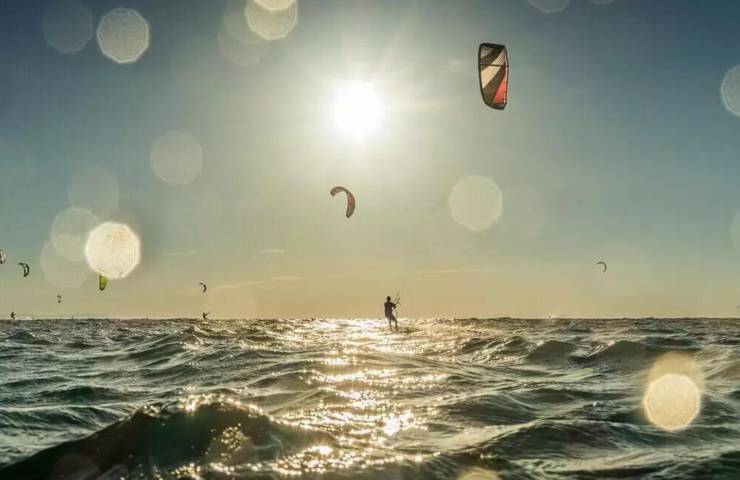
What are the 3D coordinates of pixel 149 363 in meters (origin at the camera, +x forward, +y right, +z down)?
(14.56, -6.52, 3.68)

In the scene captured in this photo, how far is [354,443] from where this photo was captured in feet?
18.6

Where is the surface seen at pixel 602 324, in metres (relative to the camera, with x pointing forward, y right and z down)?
(52.50, 24.85, 9.07)

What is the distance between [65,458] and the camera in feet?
15.9

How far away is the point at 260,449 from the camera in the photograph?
4820 millimetres

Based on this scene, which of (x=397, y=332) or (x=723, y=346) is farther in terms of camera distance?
(x=397, y=332)

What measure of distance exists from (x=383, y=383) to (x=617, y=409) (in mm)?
4404

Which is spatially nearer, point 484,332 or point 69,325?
point 484,332

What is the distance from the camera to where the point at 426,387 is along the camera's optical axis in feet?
32.6

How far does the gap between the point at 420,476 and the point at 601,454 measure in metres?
2.45

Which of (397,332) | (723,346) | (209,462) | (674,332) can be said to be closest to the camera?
(209,462)

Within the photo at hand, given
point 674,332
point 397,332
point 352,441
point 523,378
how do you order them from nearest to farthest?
1. point 352,441
2. point 523,378
3. point 674,332
4. point 397,332

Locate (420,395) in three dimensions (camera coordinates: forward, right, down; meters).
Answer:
(9.20, 0.94, 2.91)

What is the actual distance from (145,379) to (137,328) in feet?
139

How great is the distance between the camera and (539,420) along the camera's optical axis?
283 inches

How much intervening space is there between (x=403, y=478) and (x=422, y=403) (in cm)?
413

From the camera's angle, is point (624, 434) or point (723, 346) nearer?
point (624, 434)

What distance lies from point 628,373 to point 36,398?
42.5 feet

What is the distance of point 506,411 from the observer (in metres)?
7.85

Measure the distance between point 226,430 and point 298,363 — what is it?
801cm

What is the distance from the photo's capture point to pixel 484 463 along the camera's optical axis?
5078 millimetres

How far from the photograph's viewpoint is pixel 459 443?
19.3ft

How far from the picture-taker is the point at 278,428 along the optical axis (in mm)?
5512
